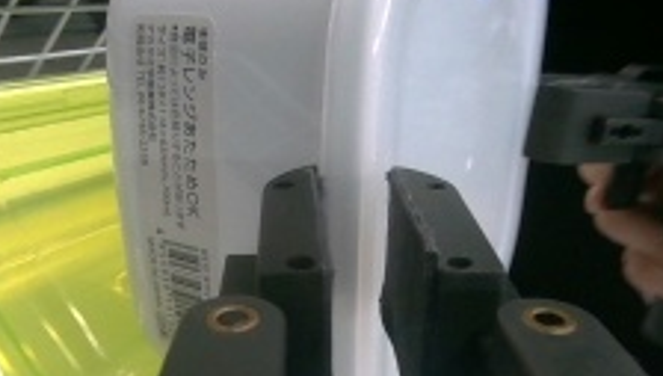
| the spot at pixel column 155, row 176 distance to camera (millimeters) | 162 |
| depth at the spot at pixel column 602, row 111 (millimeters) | 201 |
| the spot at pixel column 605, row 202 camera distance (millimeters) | 261 |
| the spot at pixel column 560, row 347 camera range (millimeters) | 71 |
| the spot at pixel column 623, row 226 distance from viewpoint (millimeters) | 266 |
